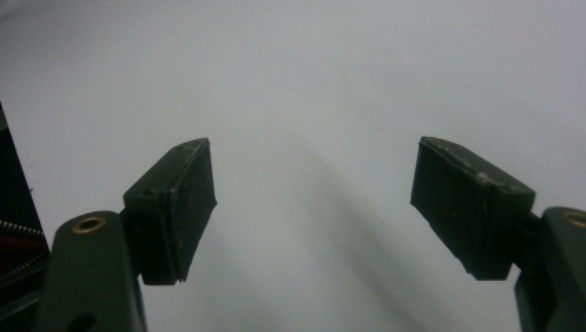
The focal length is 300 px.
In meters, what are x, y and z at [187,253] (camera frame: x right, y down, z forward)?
(-0.028, 0.023, 0.080)

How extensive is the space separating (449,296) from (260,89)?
0.16 metres

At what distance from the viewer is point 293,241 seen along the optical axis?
0.488 feet

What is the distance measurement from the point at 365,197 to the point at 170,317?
0.11 metres

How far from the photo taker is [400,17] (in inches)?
8.21

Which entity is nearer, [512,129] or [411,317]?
[411,317]

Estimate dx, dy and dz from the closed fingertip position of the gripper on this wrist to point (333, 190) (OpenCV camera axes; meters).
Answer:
(0.013, 0.006, 0.045)

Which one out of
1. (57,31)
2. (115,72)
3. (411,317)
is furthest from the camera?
(57,31)

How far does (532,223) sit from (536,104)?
12.3 cm

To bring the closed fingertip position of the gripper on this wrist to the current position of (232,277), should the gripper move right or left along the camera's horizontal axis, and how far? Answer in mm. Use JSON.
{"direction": "left", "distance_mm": 38}

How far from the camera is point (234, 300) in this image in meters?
0.14

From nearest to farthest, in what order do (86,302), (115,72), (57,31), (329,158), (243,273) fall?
(86,302)
(243,273)
(329,158)
(115,72)
(57,31)

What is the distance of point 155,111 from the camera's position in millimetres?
209

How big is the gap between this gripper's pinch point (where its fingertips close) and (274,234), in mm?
52

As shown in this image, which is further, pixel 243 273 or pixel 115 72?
pixel 115 72

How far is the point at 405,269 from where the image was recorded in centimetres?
13.3

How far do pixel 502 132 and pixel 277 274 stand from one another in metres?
0.14

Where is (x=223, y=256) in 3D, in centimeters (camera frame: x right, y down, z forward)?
(-3.5, 4.6, 15.2)

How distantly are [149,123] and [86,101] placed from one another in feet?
0.22

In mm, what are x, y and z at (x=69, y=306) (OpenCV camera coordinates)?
(-36, 23, 48)

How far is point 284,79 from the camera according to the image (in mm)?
201

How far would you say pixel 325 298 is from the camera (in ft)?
0.44

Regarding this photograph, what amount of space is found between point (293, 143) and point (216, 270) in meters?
0.08

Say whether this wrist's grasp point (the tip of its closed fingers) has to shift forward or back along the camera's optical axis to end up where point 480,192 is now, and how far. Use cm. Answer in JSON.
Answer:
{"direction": "back", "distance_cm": 4.0}

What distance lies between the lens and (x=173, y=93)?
0.21 m

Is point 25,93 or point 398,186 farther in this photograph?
point 25,93

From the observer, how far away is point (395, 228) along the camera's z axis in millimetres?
142
